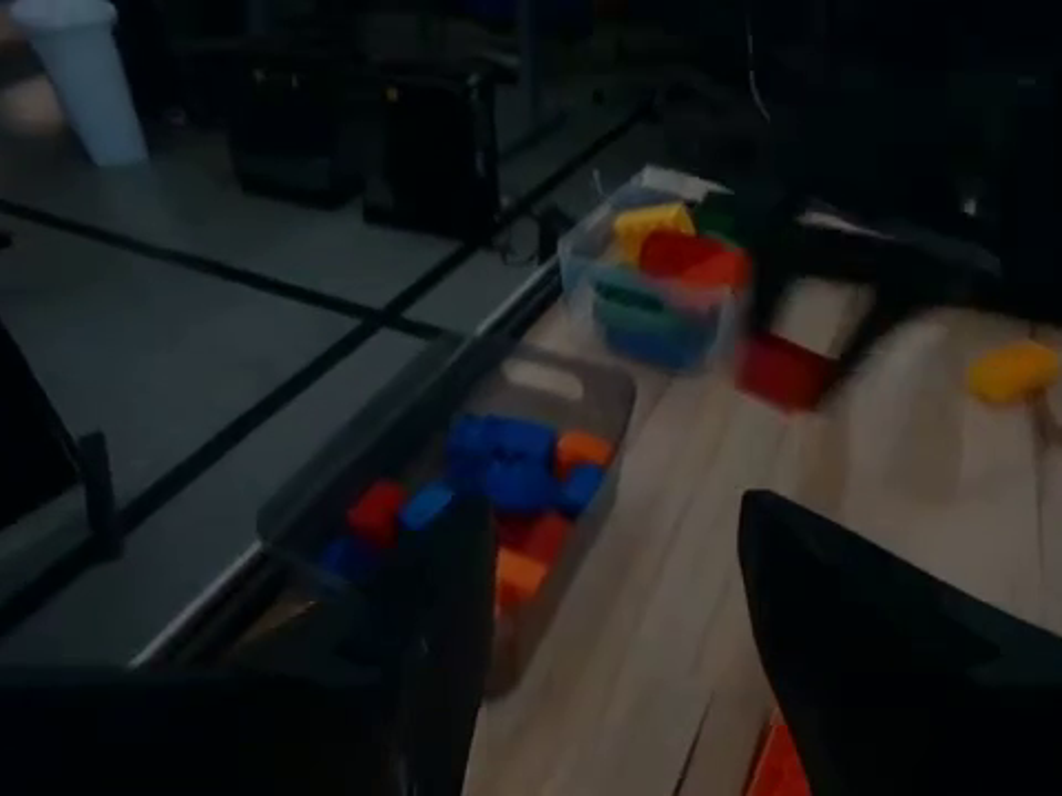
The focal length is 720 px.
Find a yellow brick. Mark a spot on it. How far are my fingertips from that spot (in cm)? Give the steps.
Where the fingertips would meet: at (629, 530), depth ≈ 11.0 cm
Yellow brick: at (1016, 368), depth ≈ 53.4 cm
Forward = object depth - fingertip depth = 53.4 - 11.0 = 42.4 cm
Right of the fingertips ≈ 33.1 cm
Down from the fingertips ≈ -4.7 cm
Total distance = √(forward² + right² + down²) = √(42.4² + 33.1² + (-4.7)²) = 54.0 cm
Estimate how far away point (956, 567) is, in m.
0.416
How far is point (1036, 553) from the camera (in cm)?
42.3
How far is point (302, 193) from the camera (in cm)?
282.5
